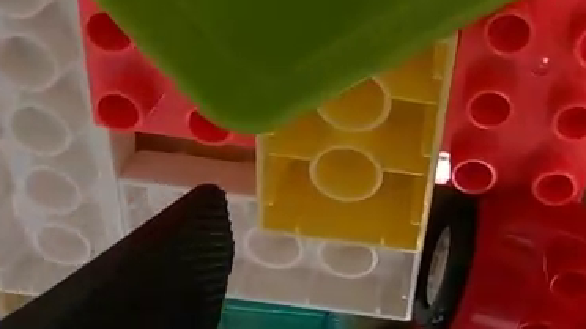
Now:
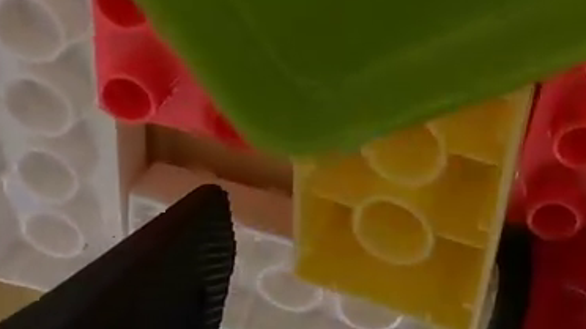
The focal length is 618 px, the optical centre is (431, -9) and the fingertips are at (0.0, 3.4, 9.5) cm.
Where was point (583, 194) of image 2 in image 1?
[496, 151]
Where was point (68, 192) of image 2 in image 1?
[72, 203]
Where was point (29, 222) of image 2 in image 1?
[39, 236]
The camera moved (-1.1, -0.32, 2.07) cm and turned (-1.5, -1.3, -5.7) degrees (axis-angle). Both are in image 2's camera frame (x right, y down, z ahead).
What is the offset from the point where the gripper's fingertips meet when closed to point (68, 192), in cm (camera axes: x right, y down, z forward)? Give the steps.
In image 1: (72, 203)
Lens distortion: small
Corrected for the turn = (72, 203) rotated by (1.5, 1.3, 5.7) degrees = (75, 147)
Disparity in y = 147 - 192 = -45 px
Pixels from centre = 147 - (-9) = 156 px
Depth = (focal length * move down - pixels from centre * move ahead) / disparity = (618 * (-0.32) - 156 * 2.07) / (-45) = (-197.76 - 322.92) / (-45) = -520.68 / (-45) = 11.6 cm
Right of the camera = (x - centre x) * depth / focal length = (68 - 431) * 11.6 / 618 = -6.8 cm
Down from the camera = (y - centre y) * depth / focal length = (192 - (-9)) * 11.6 / 618 = 3.8 cm
Offset = (right, down, depth) - fingertips = (-6.8, 3.8, 11.6) - (0.0, 3.4, 9.5) = (-6.8, 0.4, 2.1) cm
Between the fingers? no
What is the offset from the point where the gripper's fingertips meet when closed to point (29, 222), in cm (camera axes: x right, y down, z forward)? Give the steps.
In image 1: (39, 236)
Lens distortion: small
Corrected for the turn = (39, 236) rotated by (1.5, 1.3, 5.7) degrees = (41, 176)
Disparity in y = 176 - 222 = -46 px
Pixels from centre = 176 - (-9) = 185 px
Depth = (focal length * move down - pixels from centre * move ahead) / disparity = (618 * (-0.32) - 185 * 2.07) / (-46) = (-197.76 - 382.95) / (-46) = -580.71 / (-46) = 12.6 cm
Right of the camera = (x - centre x) * depth / focal length = (29 - 431) * 12.6 / 618 = -8.2 cm
Down from the camera = (y - centre y) * depth / focal length = (222 - (-9)) * 12.6 / 618 = 4.7 cm
Offset = (right, down, depth) - fingertips = (-8.2, 4.7, 12.6) - (0.0, 3.4, 9.5) = (-8.2, 1.3, 3.1) cm
Between the fingers? no
